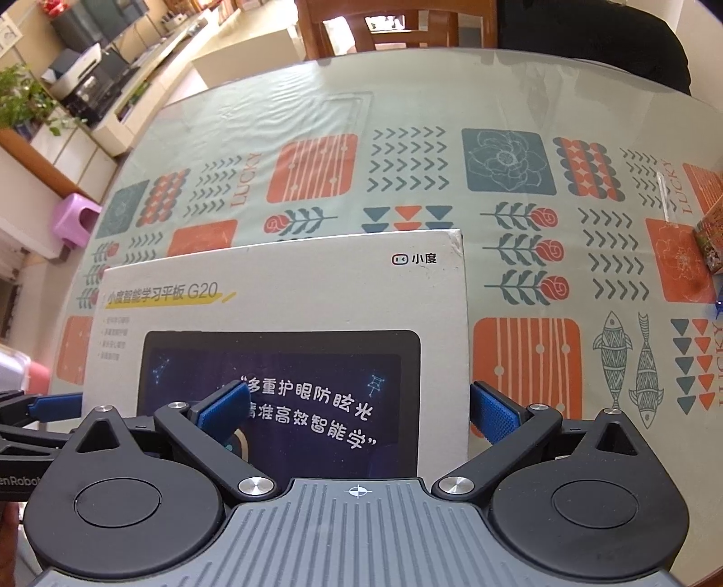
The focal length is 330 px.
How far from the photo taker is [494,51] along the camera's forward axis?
404mm

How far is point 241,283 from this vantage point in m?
0.15

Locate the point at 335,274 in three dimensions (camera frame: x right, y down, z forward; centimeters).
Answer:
(-0.9, -1.4, 14.0)

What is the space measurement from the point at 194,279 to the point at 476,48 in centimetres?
56.5

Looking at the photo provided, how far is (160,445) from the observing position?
0.08 m

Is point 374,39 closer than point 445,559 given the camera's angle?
No

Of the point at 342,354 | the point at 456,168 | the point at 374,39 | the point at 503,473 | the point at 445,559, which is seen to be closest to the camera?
the point at 445,559

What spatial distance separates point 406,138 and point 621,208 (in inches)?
10.33

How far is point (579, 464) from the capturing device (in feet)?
0.18

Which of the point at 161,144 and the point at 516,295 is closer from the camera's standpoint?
the point at 516,295

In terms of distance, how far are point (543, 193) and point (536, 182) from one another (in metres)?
0.02

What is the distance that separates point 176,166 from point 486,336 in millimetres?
489

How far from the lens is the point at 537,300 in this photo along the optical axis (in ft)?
0.88

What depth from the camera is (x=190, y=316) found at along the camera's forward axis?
0.502ft

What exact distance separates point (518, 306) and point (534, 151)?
19.9cm

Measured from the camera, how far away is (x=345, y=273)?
0.14 metres

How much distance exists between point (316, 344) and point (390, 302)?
3.4 centimetres

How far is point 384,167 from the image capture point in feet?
1.15

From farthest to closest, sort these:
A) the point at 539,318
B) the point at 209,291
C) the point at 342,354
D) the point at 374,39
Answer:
the point at 374,39 → the point at 539,318 → the point at 209,291 → the point at 342,354

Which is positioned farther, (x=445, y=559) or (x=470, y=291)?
(x=470, y=291)

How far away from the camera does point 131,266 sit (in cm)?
17.6

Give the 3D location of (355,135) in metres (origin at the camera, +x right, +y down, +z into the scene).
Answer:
(-0.001, -0.213, 0.377)

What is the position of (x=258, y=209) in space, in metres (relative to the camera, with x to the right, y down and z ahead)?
(-0.113, -0.114, 0.366)
